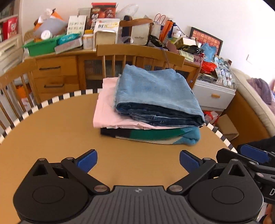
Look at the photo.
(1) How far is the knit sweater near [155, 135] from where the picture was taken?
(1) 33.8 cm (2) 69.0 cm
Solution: 1
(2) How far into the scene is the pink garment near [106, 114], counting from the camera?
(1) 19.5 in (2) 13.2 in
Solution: 2
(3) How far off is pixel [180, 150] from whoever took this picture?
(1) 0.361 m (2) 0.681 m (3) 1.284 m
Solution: 1
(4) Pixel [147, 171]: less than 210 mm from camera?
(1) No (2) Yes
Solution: 1
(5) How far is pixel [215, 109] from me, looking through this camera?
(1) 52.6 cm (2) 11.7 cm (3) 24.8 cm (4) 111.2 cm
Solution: 4
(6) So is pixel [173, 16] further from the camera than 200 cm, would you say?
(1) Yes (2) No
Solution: 2
